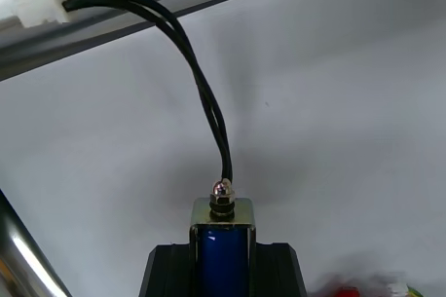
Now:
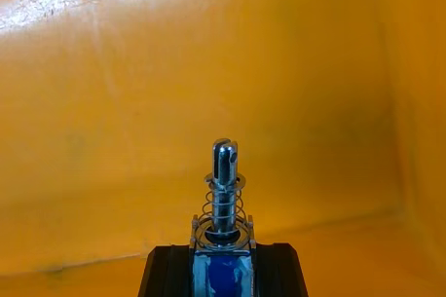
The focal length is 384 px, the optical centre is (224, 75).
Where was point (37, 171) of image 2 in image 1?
out of view
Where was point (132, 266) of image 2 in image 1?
out of view
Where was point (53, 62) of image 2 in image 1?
out of view
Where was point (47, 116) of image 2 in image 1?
out of view
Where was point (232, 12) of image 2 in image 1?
out of view
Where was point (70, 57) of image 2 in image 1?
out of view
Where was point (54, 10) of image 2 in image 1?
out of view
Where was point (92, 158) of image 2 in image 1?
out of view
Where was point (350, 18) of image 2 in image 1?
out of view
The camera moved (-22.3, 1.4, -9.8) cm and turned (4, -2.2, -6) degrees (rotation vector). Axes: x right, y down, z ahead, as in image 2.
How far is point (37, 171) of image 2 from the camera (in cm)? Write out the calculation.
Match in image 1: out of view, so can't triangulate
Depth ≈ 23.2 cm
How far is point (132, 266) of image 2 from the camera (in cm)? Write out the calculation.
Match in image 1: out of view, so can't triangulate
Depth ≈ 24.1 cm
